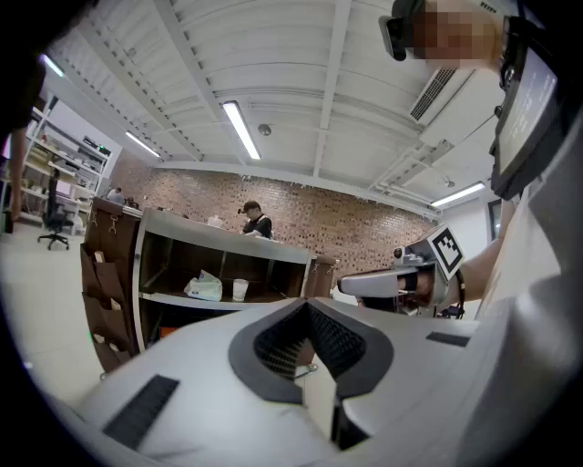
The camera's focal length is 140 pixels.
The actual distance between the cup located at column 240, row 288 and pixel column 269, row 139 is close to 8.1 ft.
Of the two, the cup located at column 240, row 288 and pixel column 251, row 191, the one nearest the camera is the cup located at column 240, row 288.
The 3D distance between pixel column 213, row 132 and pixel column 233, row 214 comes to 5.5 ft.
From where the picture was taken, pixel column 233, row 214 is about 8.7 ft away.
